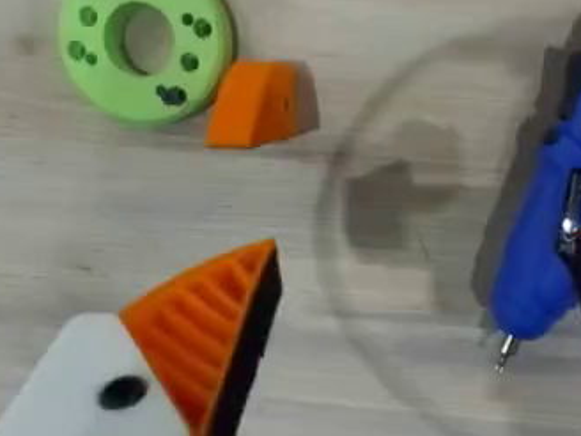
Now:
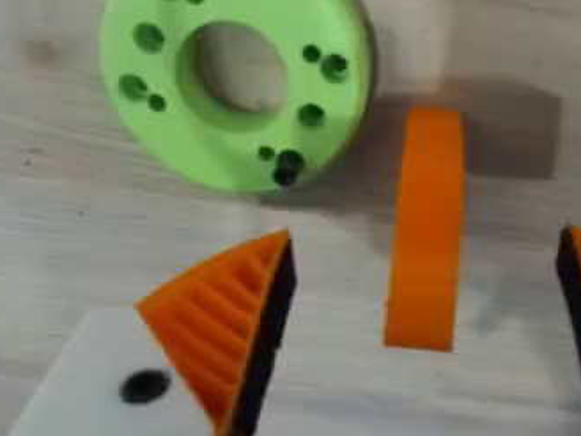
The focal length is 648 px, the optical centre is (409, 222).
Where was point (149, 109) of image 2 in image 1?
[86, 63]
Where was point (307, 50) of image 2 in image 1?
[184, 16]
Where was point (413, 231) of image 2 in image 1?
[232, 89]
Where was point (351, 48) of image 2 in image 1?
[212, 15]
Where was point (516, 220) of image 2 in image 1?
[343, 147]
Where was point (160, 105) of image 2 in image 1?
[93, 60]
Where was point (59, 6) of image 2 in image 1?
[37, 13]
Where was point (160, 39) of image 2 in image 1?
[94, 17]
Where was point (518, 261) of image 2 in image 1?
[349, 181]
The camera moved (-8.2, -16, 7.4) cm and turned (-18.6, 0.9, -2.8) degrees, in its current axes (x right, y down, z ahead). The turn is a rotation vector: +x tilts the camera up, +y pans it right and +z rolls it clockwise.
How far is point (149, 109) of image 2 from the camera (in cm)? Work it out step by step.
In image 1: (86, 63)
Lens distortion: small
With the camera's turn undone = (86, 63) rotated by (18.6, -0.9, 2.8) degrees = (37, -212)
Disparity in y = -212 - 109 = -321 px
Pixels from centre = -212 - 222 = -434 px
Depth = (focal length × move down - pixels from centre × move ahead) / disparity = (648 × (-16) - (-434) × 7.4) / (-321) = (-10368 - (-3211.6)) / (-321) = -7156.4 / (-321) = 22.3 cm
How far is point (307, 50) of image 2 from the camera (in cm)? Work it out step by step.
In image 1: (184, 16)
Lens distortion: small
With the camera's turn undone = (184, 16) rotated by (18.6, -0.9, 2.8) degrees = (148, -270)
Disparity in y = -270 - 50 = -320 px
Pixels from centre = -270 - 222 = -492 px
Depth = (focal length × move down - pixels from centre × move ahead) / disparity = (648 × (-16) - (-492) × 7.4) / (-320) = (-10368 - (-3640.8)) / (-320) = -6727.2 / (-320) = 21.0 cm
